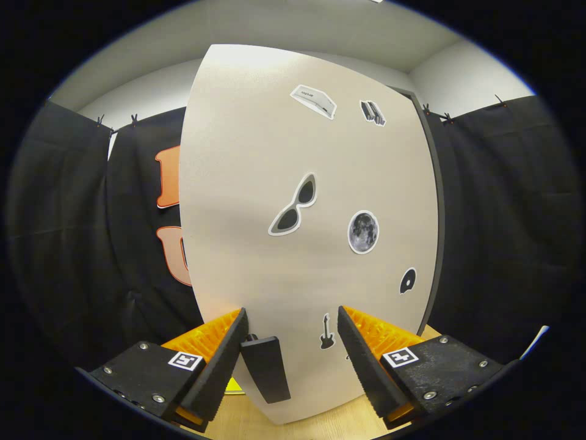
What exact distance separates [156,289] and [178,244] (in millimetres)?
249

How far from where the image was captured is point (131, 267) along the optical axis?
58.1cm

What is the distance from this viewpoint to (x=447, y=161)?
2.522 ft

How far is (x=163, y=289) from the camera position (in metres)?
0.611

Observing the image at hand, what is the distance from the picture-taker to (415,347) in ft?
0.206

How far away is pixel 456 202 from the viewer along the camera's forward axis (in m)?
0.767

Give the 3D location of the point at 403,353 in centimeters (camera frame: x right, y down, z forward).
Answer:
(5.2, 7.0, 6.2)

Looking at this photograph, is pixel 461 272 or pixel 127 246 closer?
pixel 127 246

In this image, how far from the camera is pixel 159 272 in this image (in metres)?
0.608

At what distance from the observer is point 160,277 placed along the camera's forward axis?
0.609 meters

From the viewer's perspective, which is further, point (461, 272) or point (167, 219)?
point (461, 272)

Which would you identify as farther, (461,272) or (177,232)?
(461,272)

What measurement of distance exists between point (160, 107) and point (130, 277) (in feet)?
2.741

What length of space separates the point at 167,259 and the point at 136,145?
1.783ft

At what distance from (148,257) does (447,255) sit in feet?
4.343

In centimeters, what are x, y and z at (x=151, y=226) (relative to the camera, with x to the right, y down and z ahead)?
(-51.8, 2.1, 59.9)

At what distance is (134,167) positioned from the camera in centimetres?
57.4

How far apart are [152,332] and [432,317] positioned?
1.392m

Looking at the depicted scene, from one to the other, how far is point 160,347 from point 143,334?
0.886m

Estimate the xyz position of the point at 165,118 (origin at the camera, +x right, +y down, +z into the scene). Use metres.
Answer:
(-0.508, -0.472, 0.582)

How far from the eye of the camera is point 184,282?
0.627m
